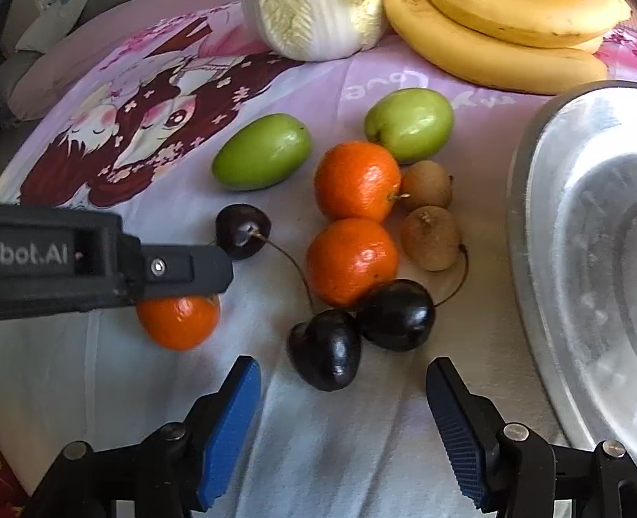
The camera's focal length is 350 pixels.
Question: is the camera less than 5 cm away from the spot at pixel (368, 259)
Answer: Nope.

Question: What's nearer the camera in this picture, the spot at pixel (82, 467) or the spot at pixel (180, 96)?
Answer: The spot at pixel (82, 467).

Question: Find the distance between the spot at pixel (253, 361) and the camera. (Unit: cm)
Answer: 10.8 cm.

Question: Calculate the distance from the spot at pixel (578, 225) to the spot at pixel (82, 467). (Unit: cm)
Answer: 19.7 cm.

